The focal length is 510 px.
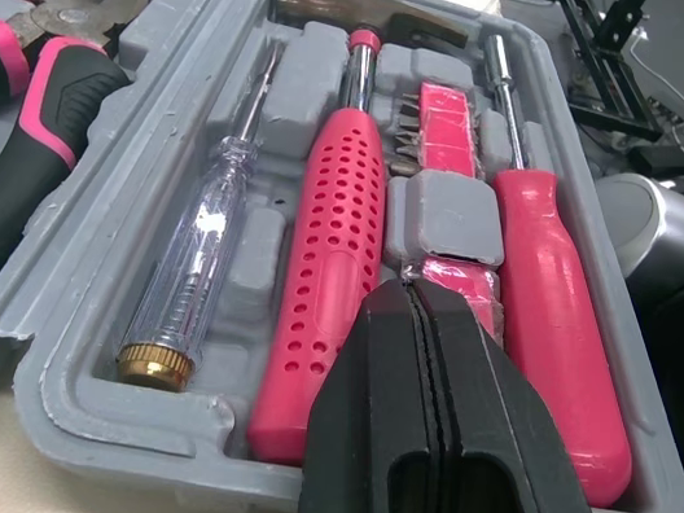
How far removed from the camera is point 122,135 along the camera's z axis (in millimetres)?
123

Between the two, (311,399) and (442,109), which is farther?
(442,109)

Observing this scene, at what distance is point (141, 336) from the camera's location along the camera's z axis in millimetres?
97

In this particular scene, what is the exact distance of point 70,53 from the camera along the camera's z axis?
13.2 centimetres

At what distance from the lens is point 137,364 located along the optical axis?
9.3cm

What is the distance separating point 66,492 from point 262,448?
33 millimetres

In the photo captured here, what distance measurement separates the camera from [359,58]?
169 millimetres

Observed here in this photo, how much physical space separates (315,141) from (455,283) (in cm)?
5.5

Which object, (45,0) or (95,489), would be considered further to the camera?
(45,0)

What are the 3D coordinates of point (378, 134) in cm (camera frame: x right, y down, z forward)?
(1.1, -3.5, 14.6)

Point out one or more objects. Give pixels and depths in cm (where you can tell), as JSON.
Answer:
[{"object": "clear tester screwdriver", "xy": [200, 250]}, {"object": "hammer handle", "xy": [328, 257], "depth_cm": 10.9}, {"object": "pink screwdriver", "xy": [555, 294], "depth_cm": 11.3}]

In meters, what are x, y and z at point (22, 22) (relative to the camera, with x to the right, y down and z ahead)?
(-0.084, -0.062, 0.137)

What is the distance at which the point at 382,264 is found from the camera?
0.406ft

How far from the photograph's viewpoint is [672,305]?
0.793ft

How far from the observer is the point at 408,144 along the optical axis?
0.149 meters

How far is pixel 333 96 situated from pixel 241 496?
0.111m

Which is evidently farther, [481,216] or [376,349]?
[481,216]

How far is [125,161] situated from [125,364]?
0.157 feet
